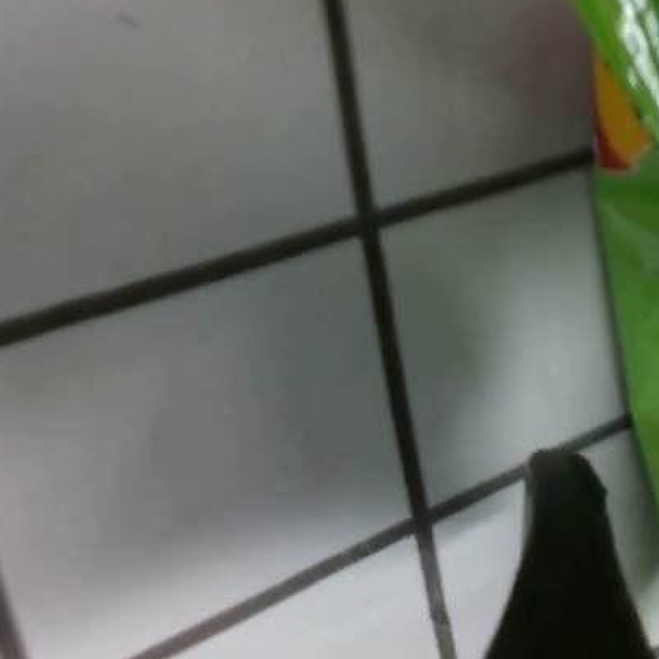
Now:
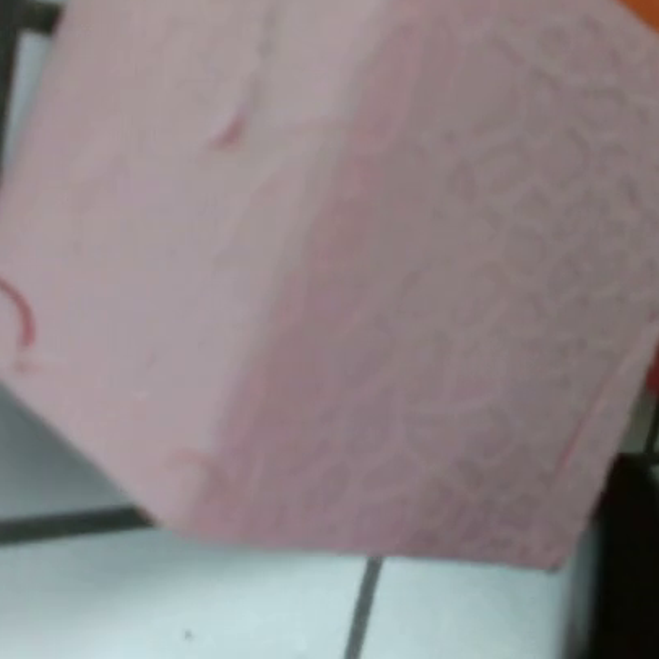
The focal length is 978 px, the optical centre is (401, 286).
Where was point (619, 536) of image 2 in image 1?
on the gripper
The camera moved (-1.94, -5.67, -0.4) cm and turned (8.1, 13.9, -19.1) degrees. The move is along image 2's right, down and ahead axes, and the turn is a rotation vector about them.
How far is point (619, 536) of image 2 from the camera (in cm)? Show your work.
Same point in image 1: it moves with the camera, so can't triangulate
Depth ≈ 9.1 cm
